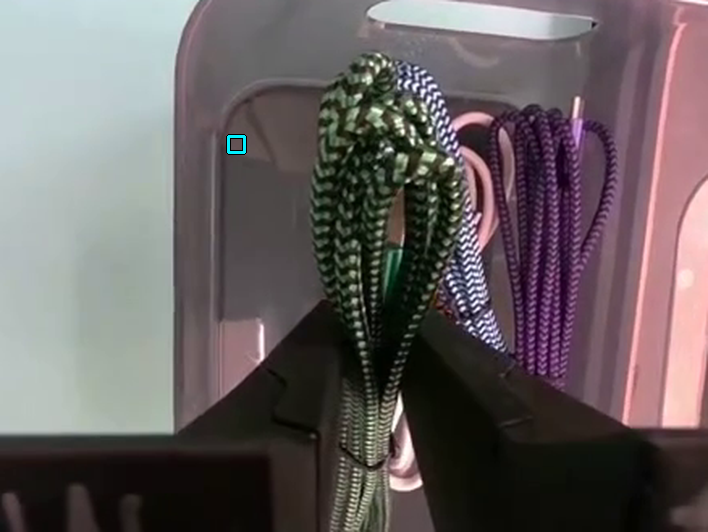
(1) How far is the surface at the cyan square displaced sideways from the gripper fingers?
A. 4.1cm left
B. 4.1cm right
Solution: A
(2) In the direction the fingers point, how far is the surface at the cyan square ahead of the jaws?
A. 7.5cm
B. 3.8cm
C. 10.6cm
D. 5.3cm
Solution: A
